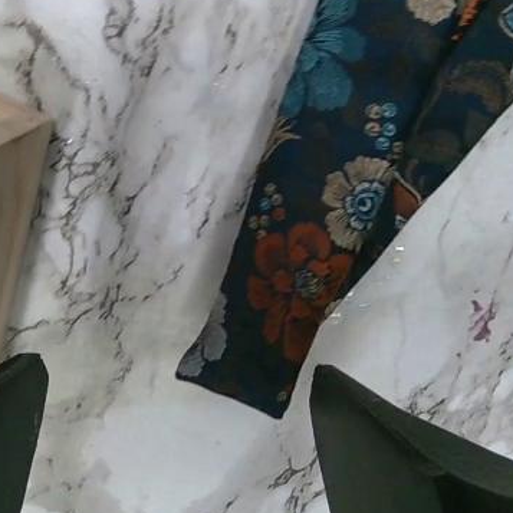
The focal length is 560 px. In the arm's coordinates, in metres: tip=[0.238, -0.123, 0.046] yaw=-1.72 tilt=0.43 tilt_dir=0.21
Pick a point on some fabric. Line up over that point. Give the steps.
Fabric: at (421, 46)
Spot straight below the gripper: (188, 318)
Offset right in the picture ≈ 0.055 m
Offset up in the picture ≈ 0.079 m
Picture right, in the arm's axes = (cos(yaw), sin(yaw)) = (cos(-1.72), sin(-1.72)) = (-0.149, -0.989)
Picture up, in the arm's axes = (-sin(yaw), cos(yaw)) = (0.989, -0.149)
Move = offset right · picture right + offset up · picture up = 0.055 · (-0.149, -0.989) + 0.079 · (0.989, -0.149) = (0.070, -0.066) m
New position = tip + move = (0.238, -0.123) + (0.070, -0.066) = (0.308, -0.189) m
Length of the move = √(0.070² + (-0.066)²) = 0.096 m
Lined up before moving (within 0.02 m)? 0.096 ≥ 0.02, so no
